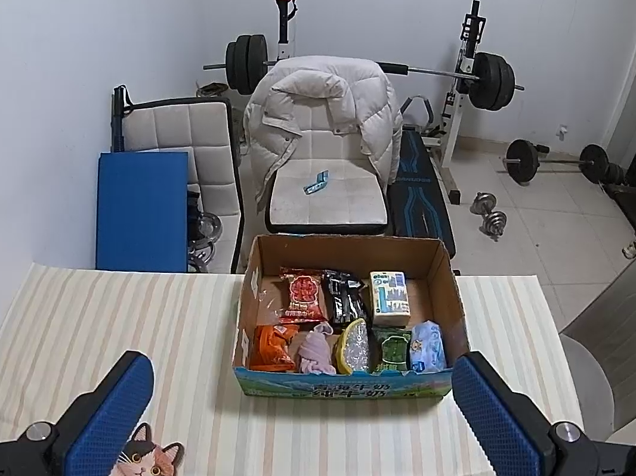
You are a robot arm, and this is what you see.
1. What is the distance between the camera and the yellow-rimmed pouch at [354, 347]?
55.3 cm
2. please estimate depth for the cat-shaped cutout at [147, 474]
43.2 cm
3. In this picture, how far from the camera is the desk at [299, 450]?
47.1 cm
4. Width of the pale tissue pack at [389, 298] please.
6.2 cm
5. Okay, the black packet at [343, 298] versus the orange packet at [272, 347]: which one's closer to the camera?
The orange packet
